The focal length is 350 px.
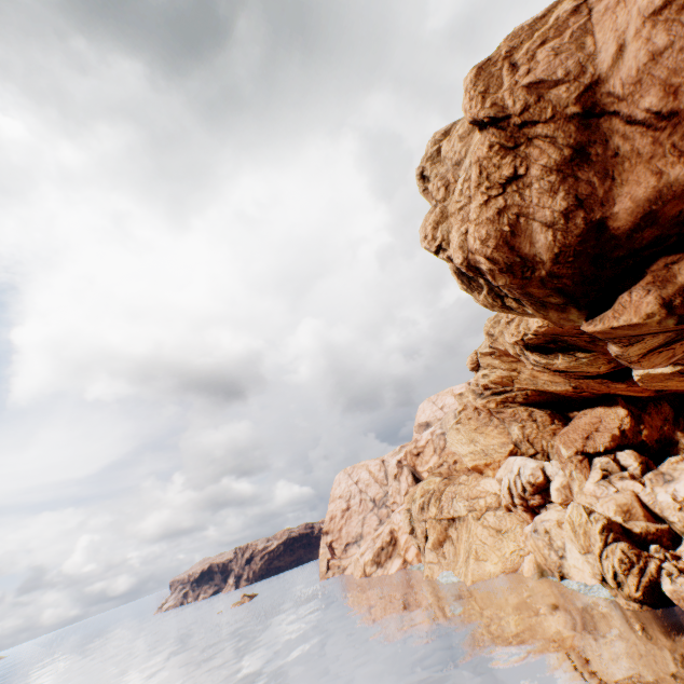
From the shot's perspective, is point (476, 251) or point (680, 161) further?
point (476, 251)

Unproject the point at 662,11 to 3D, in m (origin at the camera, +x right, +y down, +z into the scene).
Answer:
(10.38, -10.68, 11.15)

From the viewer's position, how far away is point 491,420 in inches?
2492

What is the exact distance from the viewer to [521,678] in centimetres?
2620

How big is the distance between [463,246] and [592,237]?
595cm

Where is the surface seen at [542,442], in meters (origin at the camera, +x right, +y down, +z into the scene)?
(31.88, 15.99, 54.71)

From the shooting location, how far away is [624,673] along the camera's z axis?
907 inches

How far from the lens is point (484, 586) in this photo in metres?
47.7

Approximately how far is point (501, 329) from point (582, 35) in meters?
38.0

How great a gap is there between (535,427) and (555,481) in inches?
445

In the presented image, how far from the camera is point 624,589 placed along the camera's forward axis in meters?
30.0

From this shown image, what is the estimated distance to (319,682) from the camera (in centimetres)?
3710

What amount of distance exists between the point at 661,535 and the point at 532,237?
119ft

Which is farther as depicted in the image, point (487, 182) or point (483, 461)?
point (483, 461)

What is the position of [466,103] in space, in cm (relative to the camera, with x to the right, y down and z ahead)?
(613, -1171, 1693)

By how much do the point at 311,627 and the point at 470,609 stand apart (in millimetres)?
29679

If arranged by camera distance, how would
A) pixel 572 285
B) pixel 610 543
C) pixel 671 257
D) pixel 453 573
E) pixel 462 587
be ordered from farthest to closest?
1. pixel 453 573
2. pixel 462 587
3. pixel 610 543
4. pixel 572 285
5. pixel 671 257

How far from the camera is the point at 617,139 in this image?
1307 centimetres

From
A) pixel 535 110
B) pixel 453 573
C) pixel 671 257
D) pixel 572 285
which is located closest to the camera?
pixel 671 257

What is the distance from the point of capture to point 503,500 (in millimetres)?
57193

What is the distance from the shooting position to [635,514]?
34.7 meters

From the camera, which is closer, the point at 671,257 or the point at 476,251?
the point at 671,257

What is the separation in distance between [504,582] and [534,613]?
1253cm
